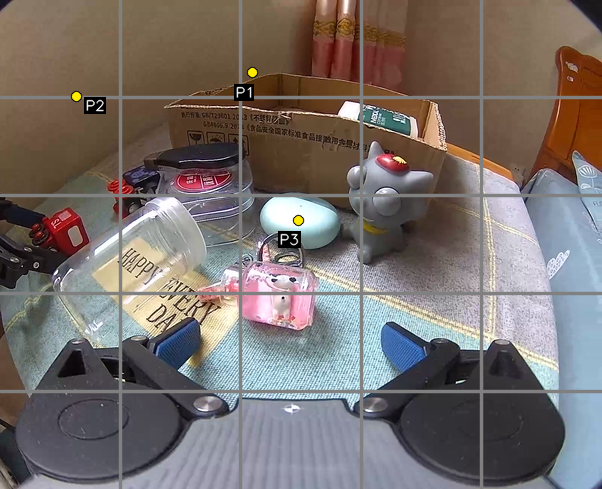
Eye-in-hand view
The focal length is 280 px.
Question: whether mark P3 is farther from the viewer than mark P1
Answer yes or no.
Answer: no

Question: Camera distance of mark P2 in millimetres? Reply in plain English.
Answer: Seen from the camera, mark P2 lies at a depth of 251mm.

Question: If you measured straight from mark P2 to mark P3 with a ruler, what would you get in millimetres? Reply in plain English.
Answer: The straight-line distance between mark P2 and mark P3 is 363mm.

